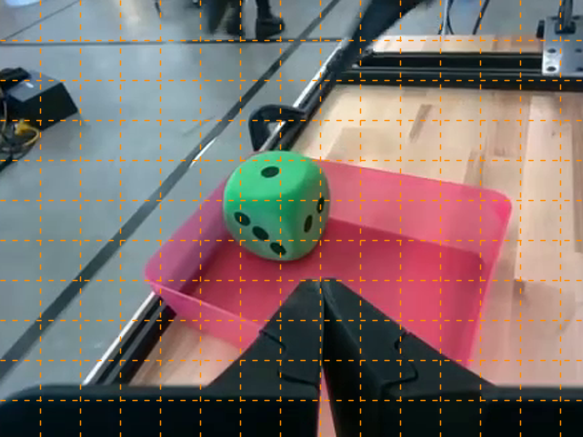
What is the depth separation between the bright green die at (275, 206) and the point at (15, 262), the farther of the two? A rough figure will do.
152 centimetres
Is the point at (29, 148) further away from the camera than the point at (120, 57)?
nope
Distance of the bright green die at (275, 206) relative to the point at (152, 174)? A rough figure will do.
200 centimetres
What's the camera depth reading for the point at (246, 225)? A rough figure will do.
40 centimetres
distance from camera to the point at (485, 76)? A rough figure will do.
58 centimetres
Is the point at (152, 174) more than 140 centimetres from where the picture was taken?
yep
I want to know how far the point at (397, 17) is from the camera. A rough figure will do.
23 centimetres
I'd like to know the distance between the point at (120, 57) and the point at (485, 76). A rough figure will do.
364 centimetres
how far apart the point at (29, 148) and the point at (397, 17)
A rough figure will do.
303 centimetres
